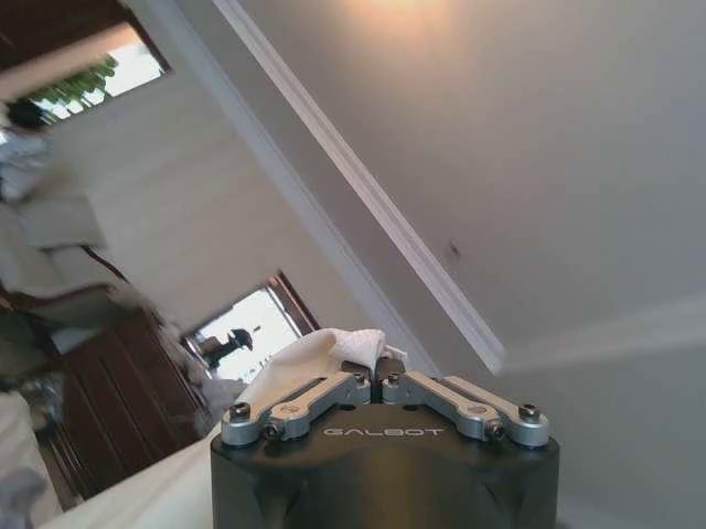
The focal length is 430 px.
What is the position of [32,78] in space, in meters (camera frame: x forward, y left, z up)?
(4.109, 3.026, 1.822)

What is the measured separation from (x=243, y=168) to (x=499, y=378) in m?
2.812

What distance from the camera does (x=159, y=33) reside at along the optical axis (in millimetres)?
4348

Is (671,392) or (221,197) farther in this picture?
(221,197)

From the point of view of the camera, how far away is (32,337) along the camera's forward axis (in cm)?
325.7

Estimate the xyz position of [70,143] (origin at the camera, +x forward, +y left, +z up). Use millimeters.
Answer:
(3888, 2524, 1132)

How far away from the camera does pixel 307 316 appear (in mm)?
3514

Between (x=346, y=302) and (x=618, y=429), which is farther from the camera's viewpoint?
(x=346, y=302)

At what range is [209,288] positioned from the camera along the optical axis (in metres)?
3.595

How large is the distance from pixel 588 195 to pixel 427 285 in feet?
4.475

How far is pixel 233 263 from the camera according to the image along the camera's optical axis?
12.068ft

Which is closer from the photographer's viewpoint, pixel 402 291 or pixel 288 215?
pixel 402 291

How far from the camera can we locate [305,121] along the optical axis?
117.54 inches

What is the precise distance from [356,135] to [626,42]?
1765mm

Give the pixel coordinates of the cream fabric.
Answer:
[320, 353]

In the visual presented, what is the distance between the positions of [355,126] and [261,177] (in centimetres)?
153.4

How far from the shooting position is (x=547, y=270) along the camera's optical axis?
6.074 ft

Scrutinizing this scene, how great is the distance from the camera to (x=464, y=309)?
8.797ft
